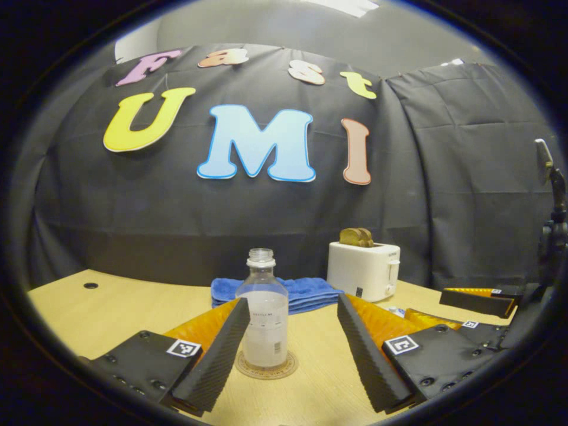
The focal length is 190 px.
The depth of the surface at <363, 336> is 77 millimeters.
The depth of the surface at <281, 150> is 604 millimeters.
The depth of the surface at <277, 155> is 600 millimeters.
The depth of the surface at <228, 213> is 549 millimeters.
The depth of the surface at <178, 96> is 540 millimeters.
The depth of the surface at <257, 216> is 564 millimeters.
